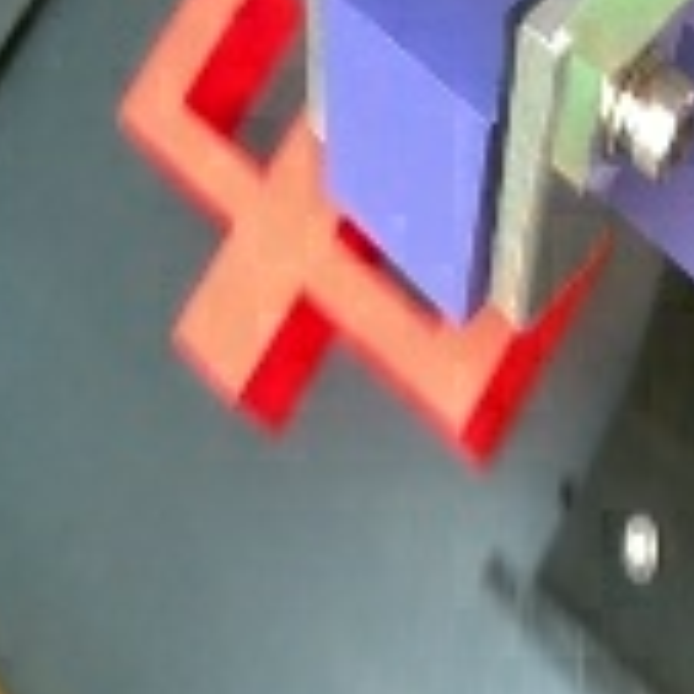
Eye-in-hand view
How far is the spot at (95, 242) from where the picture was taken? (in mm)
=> 370 millimeters or so.
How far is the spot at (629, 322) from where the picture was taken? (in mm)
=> 292 millimeters or so.
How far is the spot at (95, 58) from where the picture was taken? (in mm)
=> 394 millimeters or so.
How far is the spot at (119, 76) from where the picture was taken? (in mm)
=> 388 millimeters or so.
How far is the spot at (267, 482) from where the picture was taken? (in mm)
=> 320 millimeters or so.
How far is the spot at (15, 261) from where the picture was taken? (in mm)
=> 382 millimeters or so.
